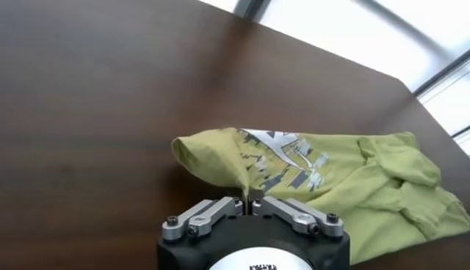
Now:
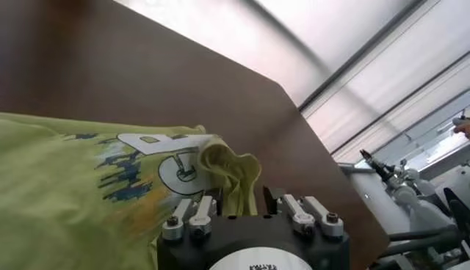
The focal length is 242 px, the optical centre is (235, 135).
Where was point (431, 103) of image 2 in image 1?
out of view
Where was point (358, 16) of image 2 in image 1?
out of view
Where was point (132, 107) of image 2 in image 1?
[328, 115]
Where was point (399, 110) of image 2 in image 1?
out of view
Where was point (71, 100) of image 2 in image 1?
[305, 114]
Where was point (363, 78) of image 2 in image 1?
out of view
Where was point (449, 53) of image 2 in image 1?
out of view
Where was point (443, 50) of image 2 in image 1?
out of view
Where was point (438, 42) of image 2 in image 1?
out of view
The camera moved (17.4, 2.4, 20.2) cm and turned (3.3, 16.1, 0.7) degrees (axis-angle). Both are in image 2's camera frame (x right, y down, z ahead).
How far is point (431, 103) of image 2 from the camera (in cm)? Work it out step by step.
In image 1: out of view, so can't triangulate
Depth by eye ≈ 224.2 cm
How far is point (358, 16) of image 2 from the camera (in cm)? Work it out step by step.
In image 1: out of view, so can't triangulate
Depth by eye ≈ 102.1 cm
